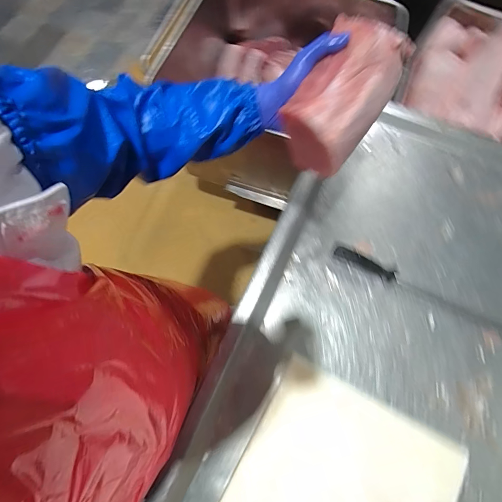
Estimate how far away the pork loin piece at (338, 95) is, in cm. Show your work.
Endpoints: (384, 24), (296, 167)
Real span ≈ 20.7 cm
Span in pixels = √((384 − 296)² + (167 − 24)²) = 168 px
Focal length ≈ 310 px
Distance from the camera = focal length × real span ÷ span in pixels = 310 × 20.7 ÷ 168 = 38.2 cm
